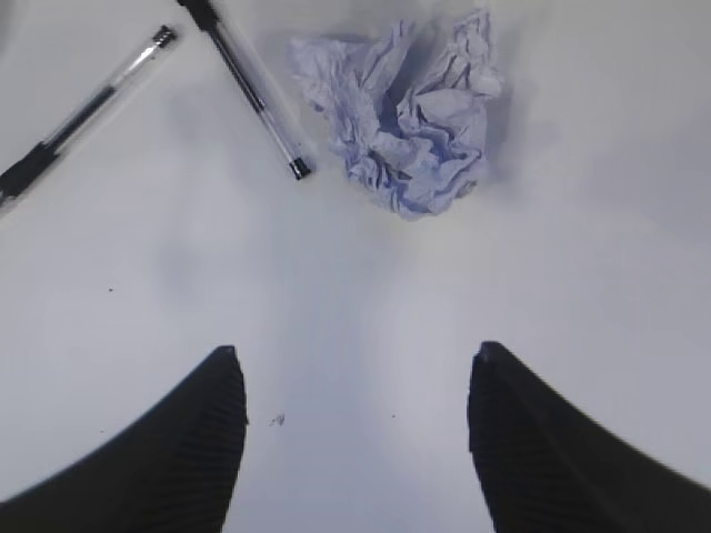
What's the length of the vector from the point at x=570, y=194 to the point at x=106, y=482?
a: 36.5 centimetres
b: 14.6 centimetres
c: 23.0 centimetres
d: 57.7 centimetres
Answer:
c
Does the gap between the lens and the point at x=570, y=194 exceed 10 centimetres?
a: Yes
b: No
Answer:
a
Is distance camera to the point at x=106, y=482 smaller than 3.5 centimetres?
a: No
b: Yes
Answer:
a
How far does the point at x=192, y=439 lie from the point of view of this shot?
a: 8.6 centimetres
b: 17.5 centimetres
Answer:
a
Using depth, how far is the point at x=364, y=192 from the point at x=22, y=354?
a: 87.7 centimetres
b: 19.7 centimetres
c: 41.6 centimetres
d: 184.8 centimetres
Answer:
b
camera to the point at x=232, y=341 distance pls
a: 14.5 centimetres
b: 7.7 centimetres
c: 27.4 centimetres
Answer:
c
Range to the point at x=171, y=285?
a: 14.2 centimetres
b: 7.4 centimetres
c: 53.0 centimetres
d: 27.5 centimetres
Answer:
d
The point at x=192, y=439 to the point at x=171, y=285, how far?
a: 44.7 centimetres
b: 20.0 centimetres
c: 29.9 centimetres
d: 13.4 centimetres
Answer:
b
